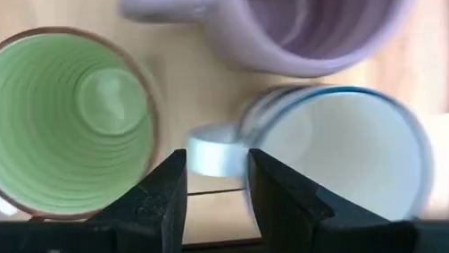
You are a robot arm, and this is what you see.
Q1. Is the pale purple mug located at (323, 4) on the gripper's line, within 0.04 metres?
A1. No

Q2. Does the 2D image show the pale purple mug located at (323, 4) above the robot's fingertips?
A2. Yes.

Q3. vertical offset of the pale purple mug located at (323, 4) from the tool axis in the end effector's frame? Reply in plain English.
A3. In the tool frame, the vertical correction needed to align with the pale purple mug located at (323, 4) is 0.055 metres up.

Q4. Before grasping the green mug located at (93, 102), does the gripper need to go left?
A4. Yes

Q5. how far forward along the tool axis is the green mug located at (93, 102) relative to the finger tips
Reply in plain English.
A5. Looking down the gripper's axis, the fingertips are behind the green mug located at (93, 102) by 0.118 metres.

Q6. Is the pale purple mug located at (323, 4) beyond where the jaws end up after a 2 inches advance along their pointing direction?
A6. Yes

